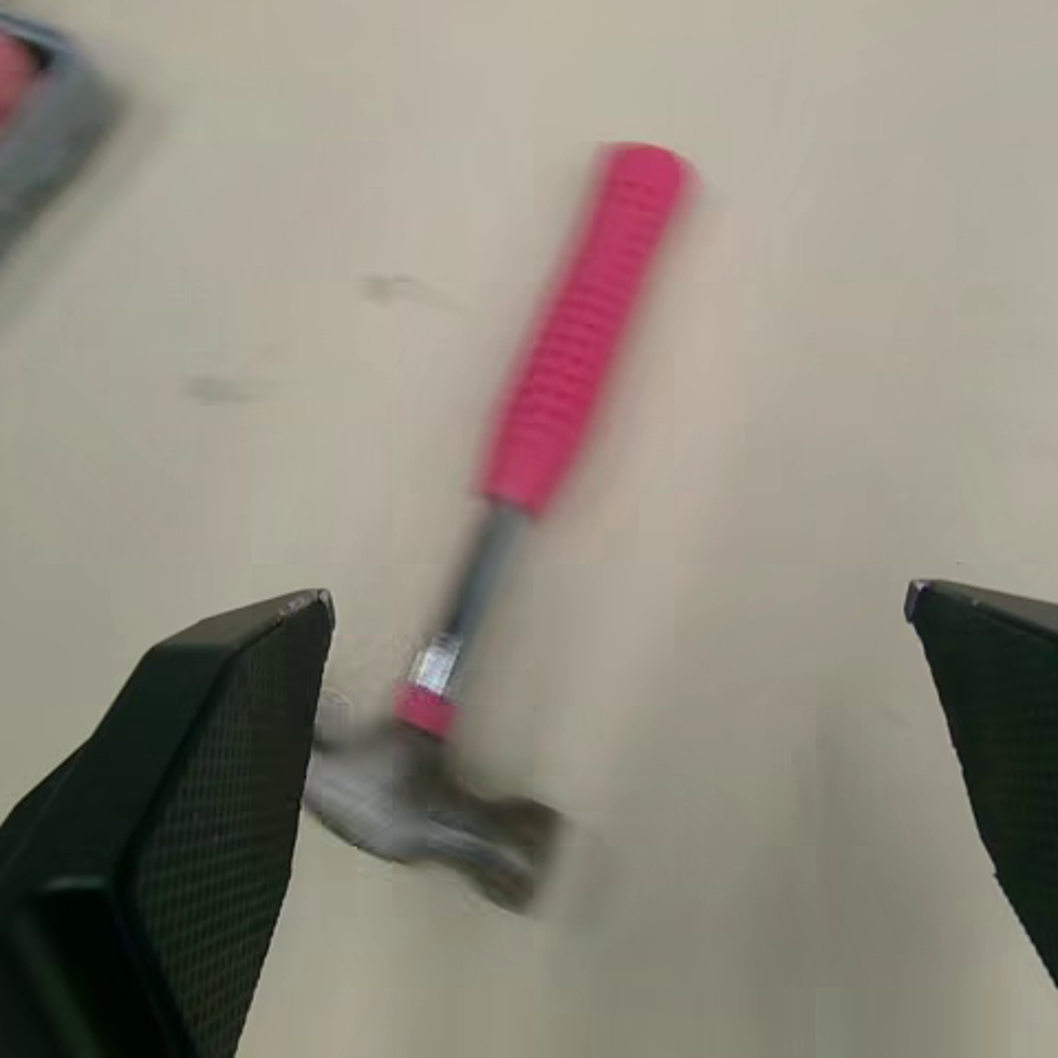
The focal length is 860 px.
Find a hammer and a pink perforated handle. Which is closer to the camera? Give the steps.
Hammer: at (384, 787), depth ≈ 16.1 cm
Pink perforated handle: at (549, 406), depth ≈ 18.1 cm
Depths: 16.1 < 18.1
Closer: hammer
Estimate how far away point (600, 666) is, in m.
0.176
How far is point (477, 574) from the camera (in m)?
0.180
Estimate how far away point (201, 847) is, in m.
0.065
